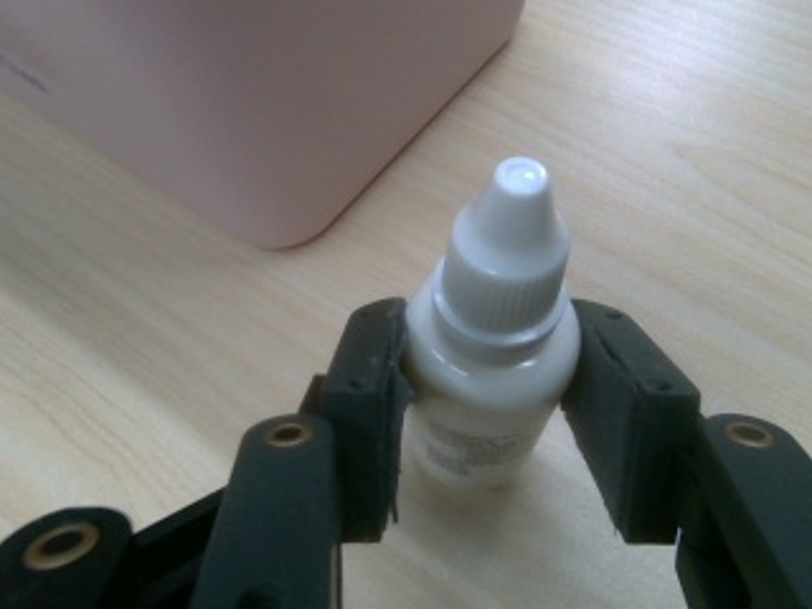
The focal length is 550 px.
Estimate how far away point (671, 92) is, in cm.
19.9
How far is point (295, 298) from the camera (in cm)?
16.5
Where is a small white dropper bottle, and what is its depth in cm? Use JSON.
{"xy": [493, 343], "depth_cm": 7.7}
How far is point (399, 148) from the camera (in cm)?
18.4
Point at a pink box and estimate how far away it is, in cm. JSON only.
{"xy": [239, 87], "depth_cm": 12.0}
